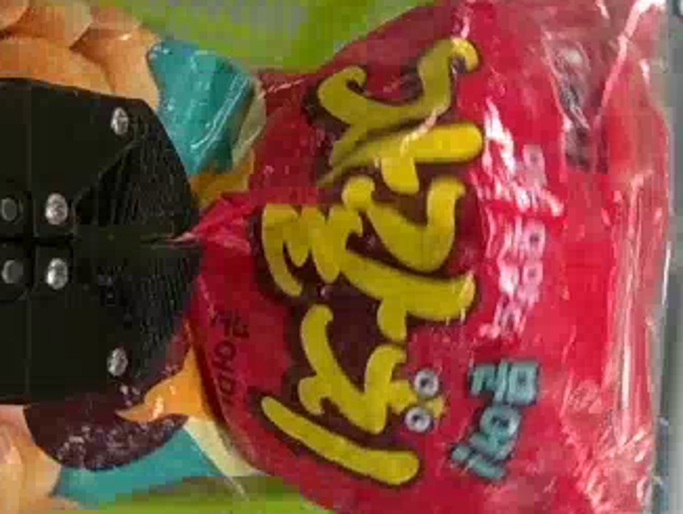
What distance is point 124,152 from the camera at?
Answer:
approximately 15.0 cm
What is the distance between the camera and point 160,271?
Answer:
approximately 15.5 cm
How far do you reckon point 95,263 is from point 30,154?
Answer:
approximately 2.0 cm
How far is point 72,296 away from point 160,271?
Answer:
approximately 1.9 cm
